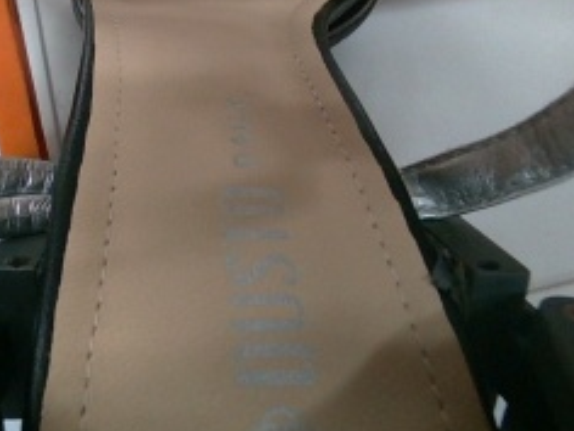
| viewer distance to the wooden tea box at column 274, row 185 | Not visible |
| sandal in frame | Yes |
| camera range to the surface at column 314, row 208 | 7.8 cm |
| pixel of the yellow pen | Can't see any yellow pen |
